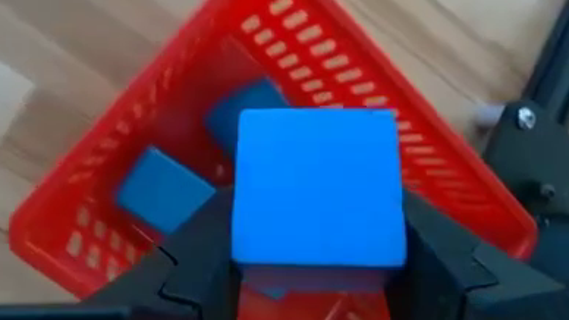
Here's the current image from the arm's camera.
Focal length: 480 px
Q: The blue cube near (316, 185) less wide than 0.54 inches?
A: No.
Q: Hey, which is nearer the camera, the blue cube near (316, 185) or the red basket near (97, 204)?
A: The blue cube.
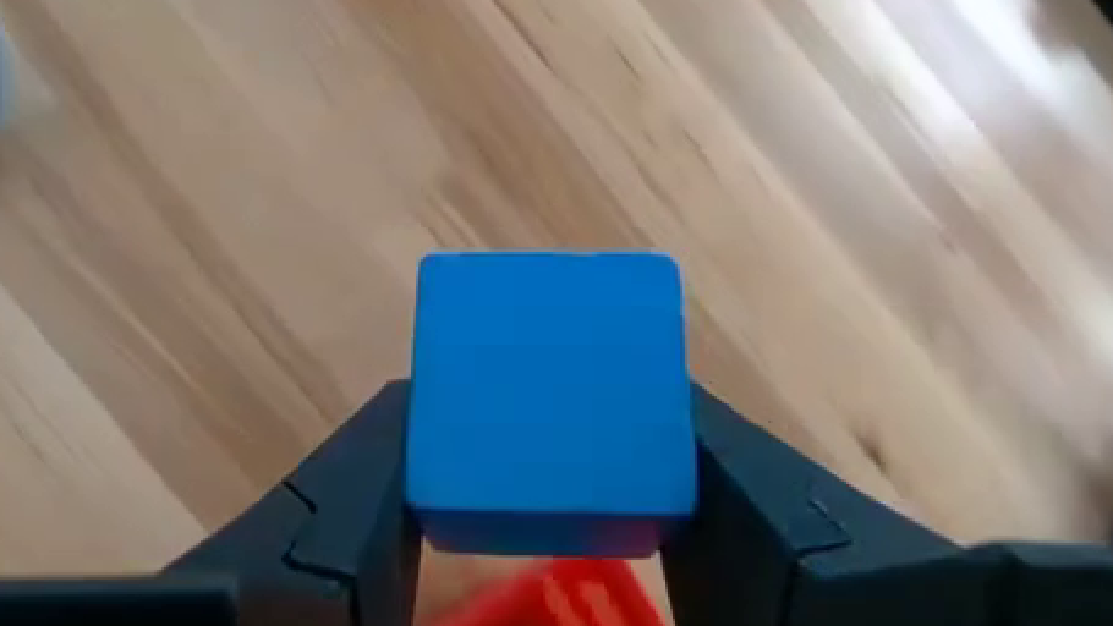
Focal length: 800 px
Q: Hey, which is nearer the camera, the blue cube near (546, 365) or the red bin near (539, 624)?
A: The blue cube.
